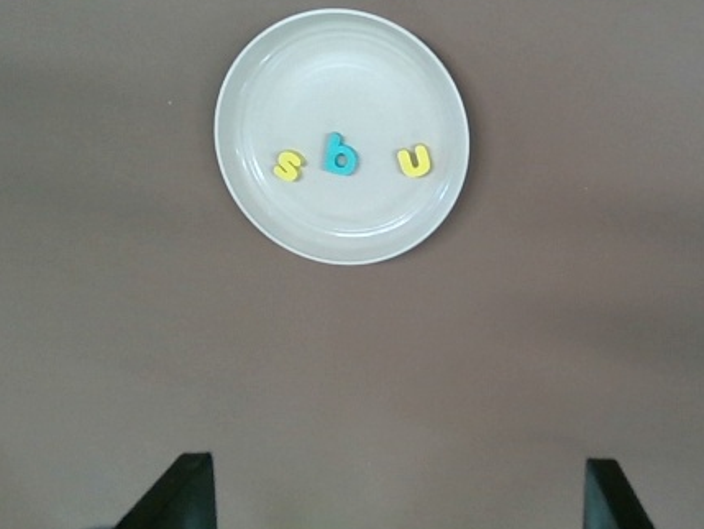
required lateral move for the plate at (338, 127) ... left
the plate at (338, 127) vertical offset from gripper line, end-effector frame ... up by 11.0 cm
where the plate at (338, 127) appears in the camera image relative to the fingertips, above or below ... above
